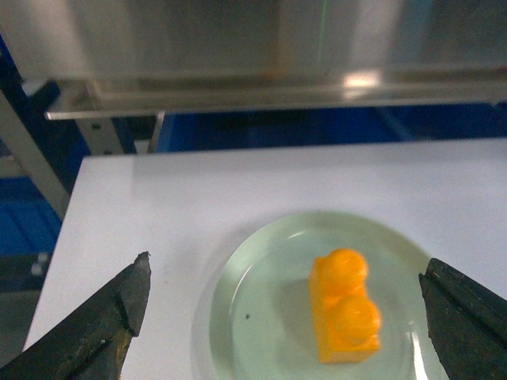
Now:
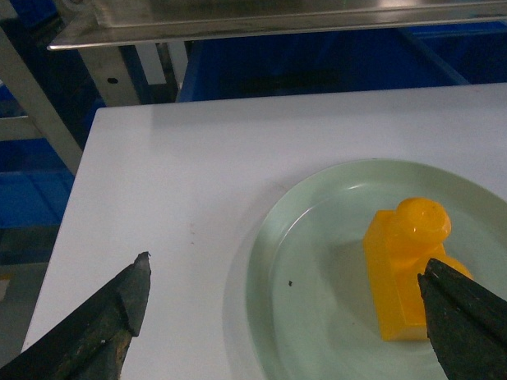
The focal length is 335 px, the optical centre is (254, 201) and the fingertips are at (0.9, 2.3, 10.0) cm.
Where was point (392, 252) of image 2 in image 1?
[326, 291]
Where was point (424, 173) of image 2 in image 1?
[359, 223]
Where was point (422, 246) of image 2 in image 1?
[347, 286]
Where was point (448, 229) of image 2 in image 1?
[365, 273]
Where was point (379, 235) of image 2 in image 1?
[316, 277]
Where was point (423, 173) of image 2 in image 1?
[358, 222]
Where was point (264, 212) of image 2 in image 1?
[228, 254]
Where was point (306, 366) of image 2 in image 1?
out of view
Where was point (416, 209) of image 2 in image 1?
[341, 258]
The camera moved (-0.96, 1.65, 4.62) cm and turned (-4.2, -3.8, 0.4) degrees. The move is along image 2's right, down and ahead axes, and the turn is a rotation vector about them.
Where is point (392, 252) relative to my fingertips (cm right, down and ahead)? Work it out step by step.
Match in image 1: (326, 291)
Lens distortion: small
With the camera's turn undone = (326, 291) rotated by (4.2, 3.8, -0.4) degrees = (349, 266)
Disparity in x = 349 - 392 = -43 px
Pixels from centre = 349 - 254 = 95 px
Depth = (focal length * move right - pixels from centre * move ahead) / disparity = (335 * (-0.96) - 95 * 4.62) / (-43) = (-321.6 - 438.9) / (-43) = -760.5 / (-43) = 17.7 cm
Right of the camera = (x - centre x) * depth / focal length = (392 - 254) * 17.7 / 335 = 7.3 cm
Down from the camera = (y - centre y) * depth / focal length = (252 - 201) * 17.7 / 335 = 2.7 cm
Offset = (right, down, depth) - fingertips = (7.3, 2.7, 17.7) - (0.9, 2.3, 10.0) = (6.4, 0.4, 7.7) cm
Would closing now pinch that exact spot? no
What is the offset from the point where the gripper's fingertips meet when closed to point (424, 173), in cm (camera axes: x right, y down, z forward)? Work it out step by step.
Match in image 1: (359, 223)
Lens distortion: small
With the camera's turn undone = (359, 223) rotated by (4.2, 3.8, -0.4) degrees = (384, 198)
Disparity in x = 384 - 424 = -40 px
Pixels from centre = 384 - 254 = 130 px
Depth = (focal length * move right - pixels from centre * move ahead) / disparity = (335 * (-0.96) - 130 * 4.62) / (-40) = (-321.6 - 600.6) / (-40) = -922.2 / (-40) = 23.1 cm
Right of the camera = (x - centre x) * depth / focal length = (424 - 254) * 23.1 / 335 = 11.7 cm
Down from the camera = (y - centre y) * depth / focal length = (173 - 201) * 23.1 / 335 = -1.9 cm
Offset = (right, down, depth) - fingertips = (11.7, -1.9, 23.1) - (0.9, 2.3, 10.0) = (10.8, -4.2, 13.1) cm
Would closing now pinch that exact spot? no
